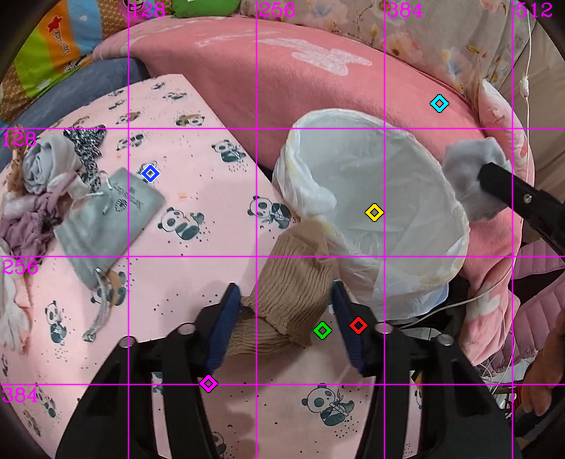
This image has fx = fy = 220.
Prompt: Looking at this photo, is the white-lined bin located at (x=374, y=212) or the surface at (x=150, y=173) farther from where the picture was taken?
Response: the white-lined bin located at (x=374, y=212)

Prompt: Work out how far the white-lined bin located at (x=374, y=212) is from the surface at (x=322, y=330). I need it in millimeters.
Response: 297 mm

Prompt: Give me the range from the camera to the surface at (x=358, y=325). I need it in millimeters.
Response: 79 mm

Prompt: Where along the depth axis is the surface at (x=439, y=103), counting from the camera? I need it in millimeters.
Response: 371 mm

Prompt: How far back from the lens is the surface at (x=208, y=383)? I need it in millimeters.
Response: 100 mm

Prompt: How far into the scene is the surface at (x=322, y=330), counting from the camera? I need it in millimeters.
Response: 130 mm

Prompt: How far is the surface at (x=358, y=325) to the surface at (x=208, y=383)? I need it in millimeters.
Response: 95 mm

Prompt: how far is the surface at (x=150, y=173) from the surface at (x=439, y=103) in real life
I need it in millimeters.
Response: 604 mm

